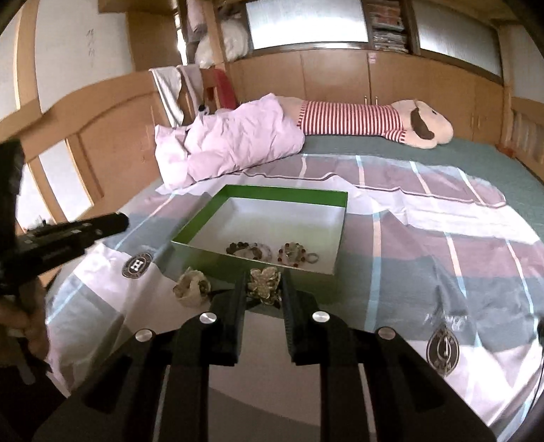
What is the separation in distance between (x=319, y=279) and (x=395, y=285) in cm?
14.2

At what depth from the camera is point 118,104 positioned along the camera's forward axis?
511 mm

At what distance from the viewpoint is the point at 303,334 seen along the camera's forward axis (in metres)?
0.072

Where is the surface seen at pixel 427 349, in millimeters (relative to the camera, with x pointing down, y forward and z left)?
(170, 196, -209)

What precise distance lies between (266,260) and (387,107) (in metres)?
1.001

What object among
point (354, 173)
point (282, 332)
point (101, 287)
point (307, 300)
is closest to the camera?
point (307, 300)

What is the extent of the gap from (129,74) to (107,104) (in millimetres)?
149

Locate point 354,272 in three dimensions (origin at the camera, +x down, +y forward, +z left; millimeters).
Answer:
(84, 333, -136)

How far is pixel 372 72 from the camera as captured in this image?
0.906m

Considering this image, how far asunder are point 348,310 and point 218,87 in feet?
4.084

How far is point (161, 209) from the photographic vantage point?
595mm

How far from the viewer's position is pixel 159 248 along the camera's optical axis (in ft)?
1.469

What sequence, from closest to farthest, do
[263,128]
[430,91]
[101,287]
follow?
[101,287], [263,128], [430,91]

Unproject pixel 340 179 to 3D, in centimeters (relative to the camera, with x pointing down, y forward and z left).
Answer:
(-11.1, 55.4, -18.2)

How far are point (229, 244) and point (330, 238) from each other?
199 mm

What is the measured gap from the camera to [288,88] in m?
1.108

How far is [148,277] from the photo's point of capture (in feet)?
1.178

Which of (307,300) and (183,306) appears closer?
(307,300)

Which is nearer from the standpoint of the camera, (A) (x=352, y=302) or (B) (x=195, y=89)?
(A) (x=352, y=302)

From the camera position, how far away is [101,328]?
270 mm

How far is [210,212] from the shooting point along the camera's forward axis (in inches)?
17.67

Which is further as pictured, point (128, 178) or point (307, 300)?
point (128, 178)

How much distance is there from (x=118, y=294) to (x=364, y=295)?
0.449 meters
